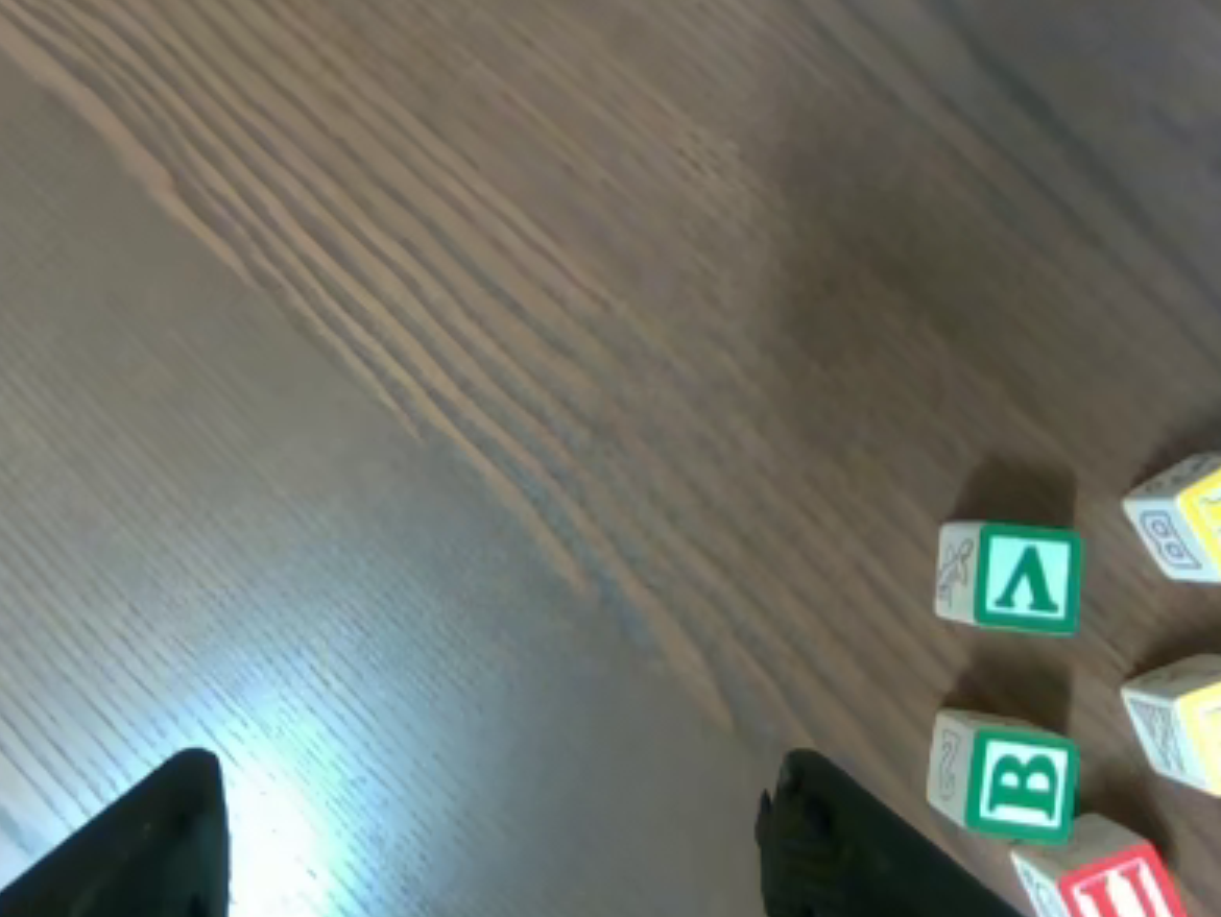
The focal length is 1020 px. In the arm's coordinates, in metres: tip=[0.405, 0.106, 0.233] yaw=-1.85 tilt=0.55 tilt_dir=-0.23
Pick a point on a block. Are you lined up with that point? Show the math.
Block: at (1206, 705)
Going straight down, the gripper lands at: (508, 626)
Error right in the picture ≈ 0.201 m
Error up in the picture ≈ -0.018 m
Picture right, in the arm's axes = (cos(yaw), sin(yaw)) = (cos(-1.85), sin(-1.85)) = (-0.276, -0.961)
Picture up, in the arm's axes = (-sin(yaw), cos(yaw)) = (0.961, -0.276)
Move = error right × picture right + error up × picture up = 0.201 × (-0.276, -0.961) + (-0.018) × (0.961, -0.276) = (-0.073, -0.188) m
Goal = tip + move = (0.405, 0.106) + (-0.073, -0.188) = (0.332, -0.082) m
Distance to move = √((-0.073)² + (-0.188)²) = 0.202 m
Lined up (within 0.02 m)? 0.202 ≥ 0.02, so no
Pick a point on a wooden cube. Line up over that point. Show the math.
Wooden cube: at (1012, 564)
Going straight down, the gripper lands at: (508, 626)
Error right in the picture ≈ 0.148 m
Error up in the picture ≈ 0.022 m
Picture right, in the arm's axes = (cos(yaw), sin(yaw)) = (cos(-1.85), sin(-1.85)) = (-0.276, -0.961)
Picture up, in the arm's axes = (-sin(yaw), cos(yaw)) = (0.961, -0.276)
Move = error right × picture right + error up × picture up = 0.148 × (-0.276, -0.961) + 0.022 × (0.961, -0.276) = (-0.020, -0.148) m
Goal = tip + move = (0.405, 0.106) + (-0.020, -0.148) = (0.385, -0.042) m
Distance to move = √((-0.020)² + (-0.148)²) = 0.149 m
Already lined up (within 0.02 m)? 0.149 ≥ 0.02, so no
